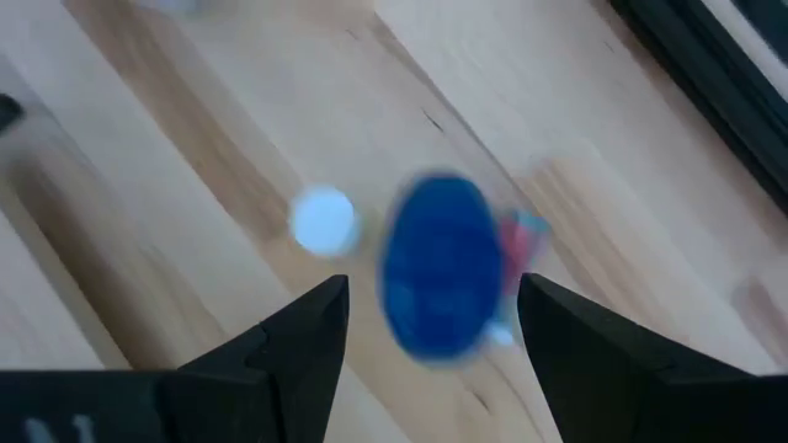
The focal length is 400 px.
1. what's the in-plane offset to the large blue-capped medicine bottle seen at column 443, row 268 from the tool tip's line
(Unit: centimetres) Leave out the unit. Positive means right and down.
[0.3, -0.1]
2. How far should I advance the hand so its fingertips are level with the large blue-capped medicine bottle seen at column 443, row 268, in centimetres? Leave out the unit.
1.2
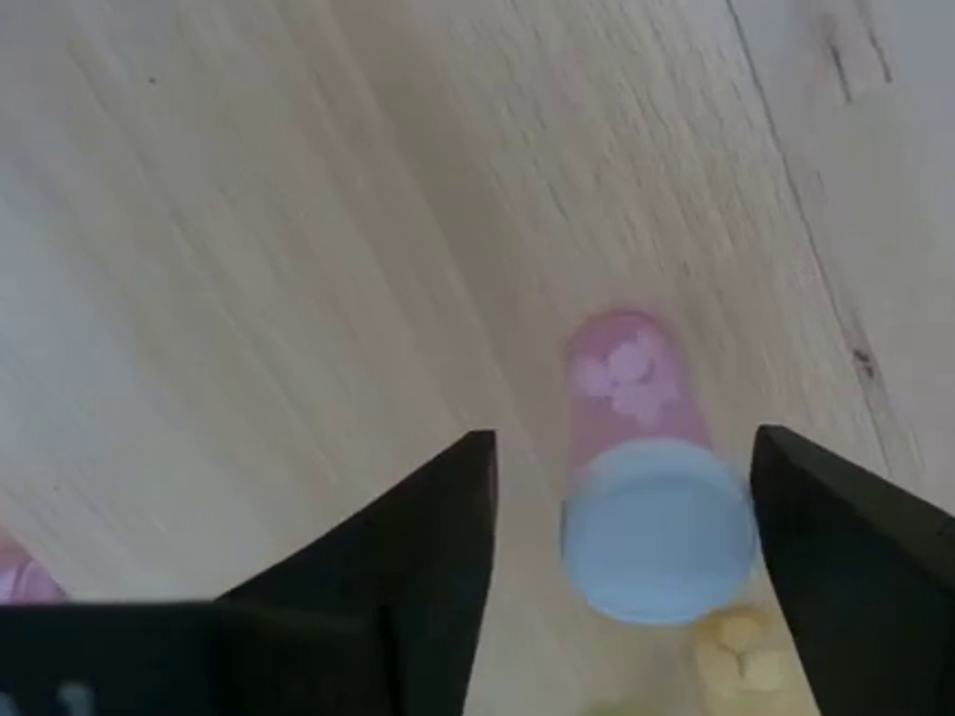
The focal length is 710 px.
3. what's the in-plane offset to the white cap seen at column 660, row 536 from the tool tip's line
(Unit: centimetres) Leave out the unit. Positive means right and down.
[0.4, 0.4]
